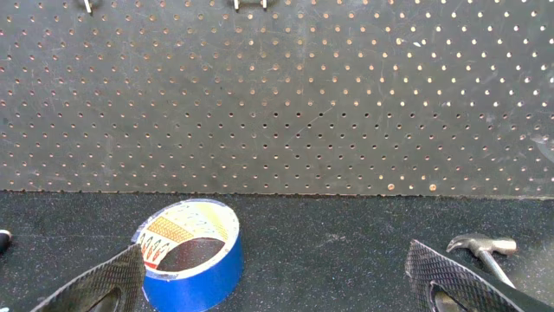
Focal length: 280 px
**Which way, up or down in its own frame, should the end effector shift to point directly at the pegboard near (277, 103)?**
Down

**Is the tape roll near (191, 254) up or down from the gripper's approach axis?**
Down

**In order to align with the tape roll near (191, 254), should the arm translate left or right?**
Left

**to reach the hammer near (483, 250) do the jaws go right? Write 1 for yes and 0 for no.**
1

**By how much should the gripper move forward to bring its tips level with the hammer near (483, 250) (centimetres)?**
About 12.5 cm

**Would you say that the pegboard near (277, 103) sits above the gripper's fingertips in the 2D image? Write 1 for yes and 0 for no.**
1

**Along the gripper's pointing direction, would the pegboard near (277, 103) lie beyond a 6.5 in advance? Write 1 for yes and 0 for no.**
1

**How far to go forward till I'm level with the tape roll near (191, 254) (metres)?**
About 0.130 m

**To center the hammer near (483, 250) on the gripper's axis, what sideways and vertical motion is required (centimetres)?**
Right 19.5 cm / down 12.9 cm

